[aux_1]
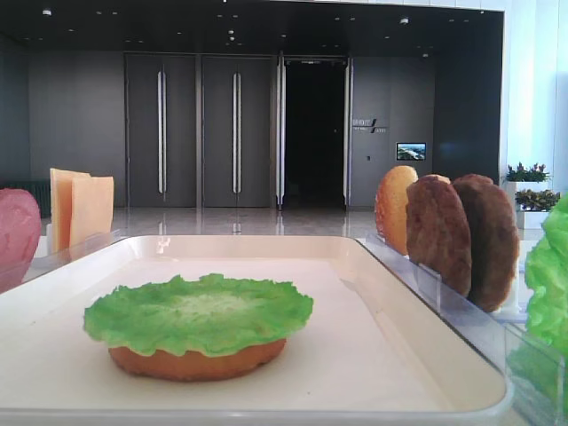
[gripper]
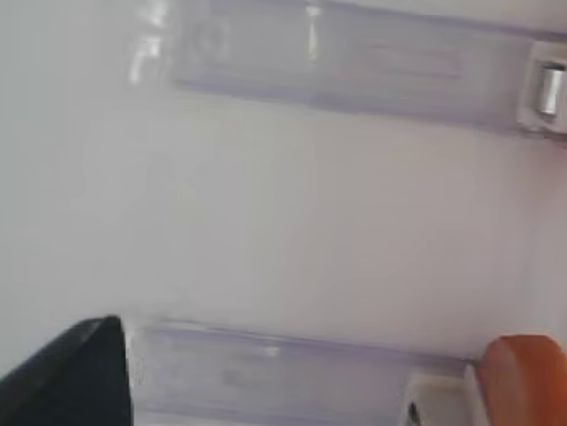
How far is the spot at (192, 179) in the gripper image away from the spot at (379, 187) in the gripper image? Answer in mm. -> around 61 millimetres
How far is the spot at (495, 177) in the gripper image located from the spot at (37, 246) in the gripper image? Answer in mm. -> around 153 millimetres
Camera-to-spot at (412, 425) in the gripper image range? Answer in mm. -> around 259 millimetres
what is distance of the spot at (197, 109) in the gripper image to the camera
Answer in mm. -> around 263 millimetres
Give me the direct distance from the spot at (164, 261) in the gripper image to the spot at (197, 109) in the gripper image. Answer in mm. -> around 53 millimetres
